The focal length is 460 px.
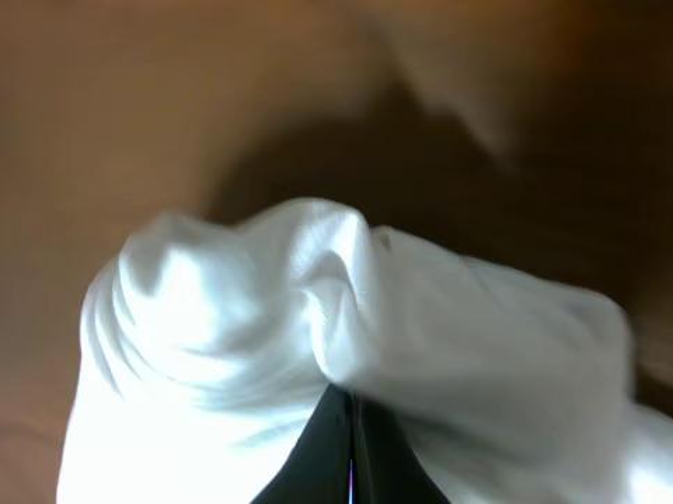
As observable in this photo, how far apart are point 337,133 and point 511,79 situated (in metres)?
0.04

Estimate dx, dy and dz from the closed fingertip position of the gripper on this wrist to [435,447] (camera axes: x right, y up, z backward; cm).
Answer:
(1.8, -0.8, -0.4)

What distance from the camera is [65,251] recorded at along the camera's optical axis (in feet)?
0.52

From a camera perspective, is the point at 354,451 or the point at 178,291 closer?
the point at 354,451

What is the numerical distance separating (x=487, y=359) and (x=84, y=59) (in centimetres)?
12.8

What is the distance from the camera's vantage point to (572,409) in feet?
0.30

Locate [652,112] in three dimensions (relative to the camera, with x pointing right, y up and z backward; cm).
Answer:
(5.3, 2.3, -7.4)

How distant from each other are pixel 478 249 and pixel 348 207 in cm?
3.0

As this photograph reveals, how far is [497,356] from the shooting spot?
0.301 ft

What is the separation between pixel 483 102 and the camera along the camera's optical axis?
8.5 centimetres

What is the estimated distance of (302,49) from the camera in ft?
0.32

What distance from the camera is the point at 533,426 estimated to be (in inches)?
3.65

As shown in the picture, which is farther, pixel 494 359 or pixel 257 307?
pixel 257 307

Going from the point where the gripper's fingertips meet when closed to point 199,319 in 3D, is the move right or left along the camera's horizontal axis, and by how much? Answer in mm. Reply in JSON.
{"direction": "left", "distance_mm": 38}

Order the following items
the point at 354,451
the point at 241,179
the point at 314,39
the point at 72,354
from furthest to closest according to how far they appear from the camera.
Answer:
1. the point at 72,354
2. the point at 241,179
3. the point at 314,39
4. the point at 354,451

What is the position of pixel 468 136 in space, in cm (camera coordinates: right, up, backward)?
(2.6, 2.3, -8.8)

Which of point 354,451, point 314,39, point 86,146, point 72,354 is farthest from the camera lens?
point 72,354

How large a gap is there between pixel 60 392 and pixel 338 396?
0.16 m

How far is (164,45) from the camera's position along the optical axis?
112 millimetres

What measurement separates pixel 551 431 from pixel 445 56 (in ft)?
0.26

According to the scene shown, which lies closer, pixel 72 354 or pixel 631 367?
pixel 631 367

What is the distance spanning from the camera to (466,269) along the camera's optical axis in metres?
0.10

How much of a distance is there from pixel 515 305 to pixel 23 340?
19.7cm

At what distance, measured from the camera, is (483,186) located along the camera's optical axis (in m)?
0.09

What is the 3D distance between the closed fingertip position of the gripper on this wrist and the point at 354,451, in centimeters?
2.3

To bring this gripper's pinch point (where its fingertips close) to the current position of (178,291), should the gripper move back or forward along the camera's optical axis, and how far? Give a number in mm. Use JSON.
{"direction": "forward", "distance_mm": 23}

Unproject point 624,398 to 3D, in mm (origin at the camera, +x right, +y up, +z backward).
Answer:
(59, -30, -90)
